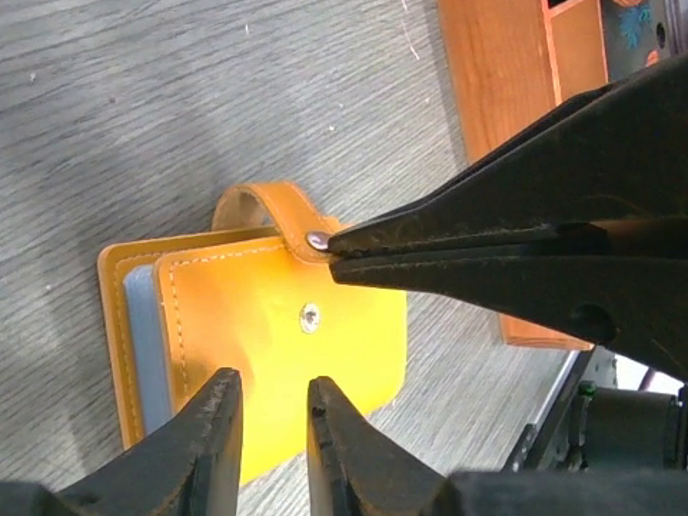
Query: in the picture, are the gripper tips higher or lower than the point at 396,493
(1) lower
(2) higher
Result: 2
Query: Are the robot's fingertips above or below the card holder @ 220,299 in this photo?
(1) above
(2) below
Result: 2
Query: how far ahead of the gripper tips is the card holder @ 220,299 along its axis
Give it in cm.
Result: 2.0 cm
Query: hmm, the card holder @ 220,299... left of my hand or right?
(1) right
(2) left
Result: 2
